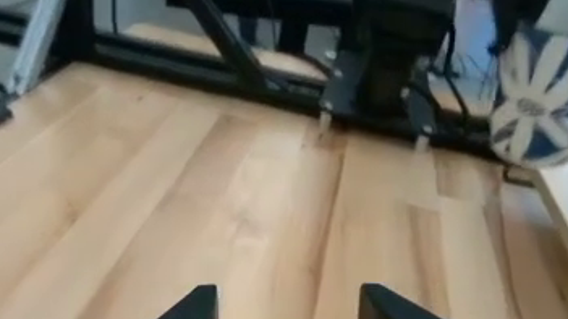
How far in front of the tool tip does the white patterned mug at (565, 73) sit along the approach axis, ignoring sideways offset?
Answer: 26.4 cm
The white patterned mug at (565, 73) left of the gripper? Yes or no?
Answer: no
